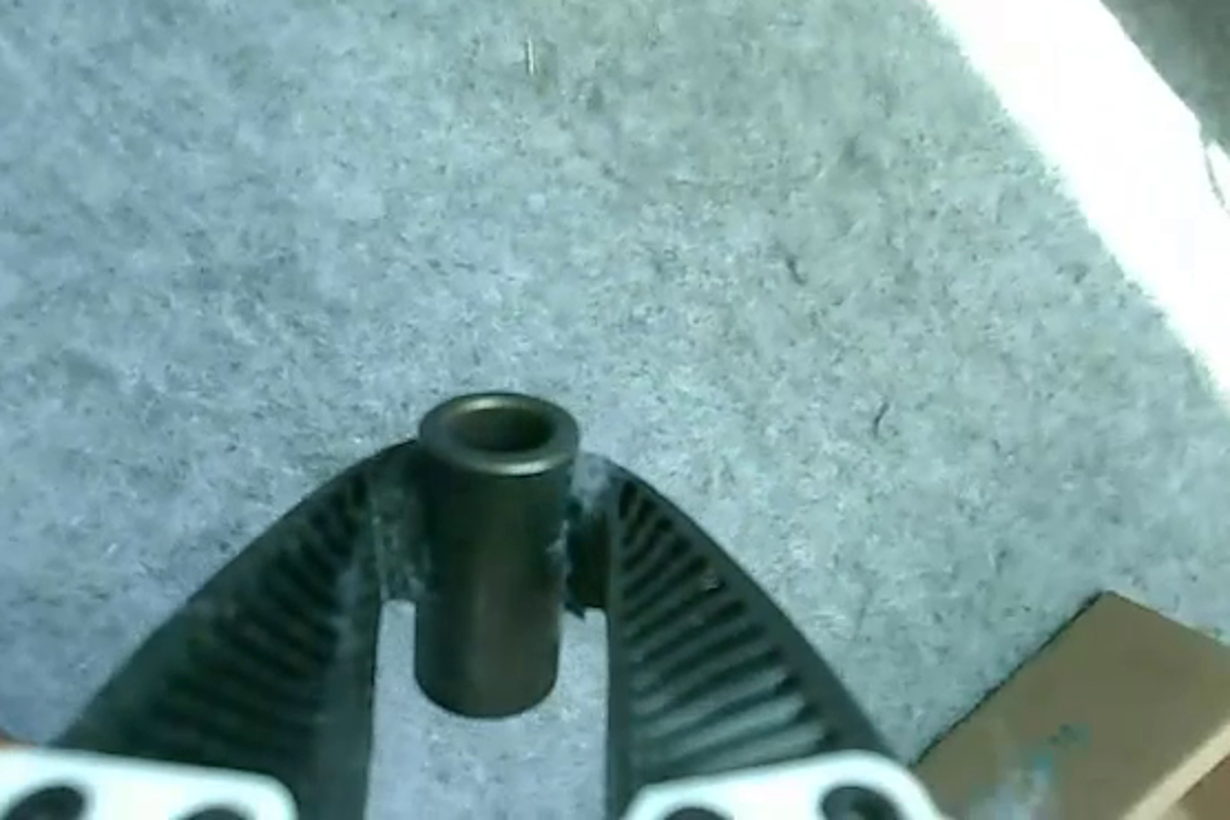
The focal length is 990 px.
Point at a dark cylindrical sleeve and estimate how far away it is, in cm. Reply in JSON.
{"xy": [496, 558], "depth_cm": 11.4}
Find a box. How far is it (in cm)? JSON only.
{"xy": [1109, 721], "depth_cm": 21.2}
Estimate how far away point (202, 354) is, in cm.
21.9
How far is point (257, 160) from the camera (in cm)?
21.9
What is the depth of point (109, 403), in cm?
21.7
